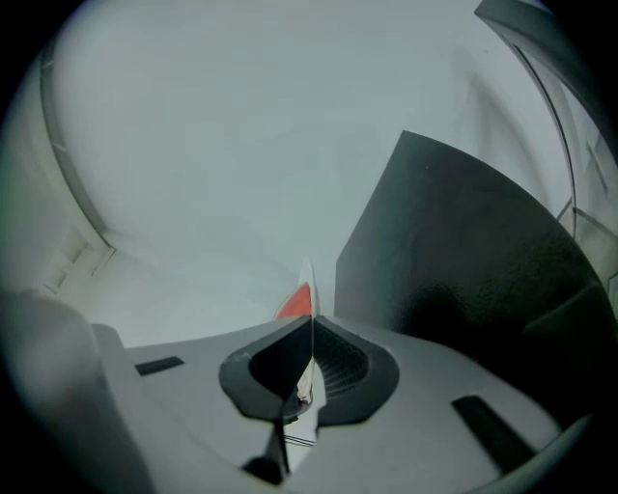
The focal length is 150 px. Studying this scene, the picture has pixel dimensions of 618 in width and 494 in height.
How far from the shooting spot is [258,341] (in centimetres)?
6.6

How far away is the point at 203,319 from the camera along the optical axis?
0.556m

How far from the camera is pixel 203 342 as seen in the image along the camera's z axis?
0.059 m

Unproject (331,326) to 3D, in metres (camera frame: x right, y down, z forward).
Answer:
(0.012, 0.054, 0.088)

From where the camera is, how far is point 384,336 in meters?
0.069

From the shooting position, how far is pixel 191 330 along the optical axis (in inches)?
19.96

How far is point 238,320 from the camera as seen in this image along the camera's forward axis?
0.608 metres

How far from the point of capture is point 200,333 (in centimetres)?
51.4

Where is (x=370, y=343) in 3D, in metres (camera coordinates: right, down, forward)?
(0.029, 0.050, 0.064)

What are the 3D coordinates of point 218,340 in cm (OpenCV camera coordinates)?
(-5.0, 5.1, 6.1)

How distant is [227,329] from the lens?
575mm

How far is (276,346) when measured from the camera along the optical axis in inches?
2.71
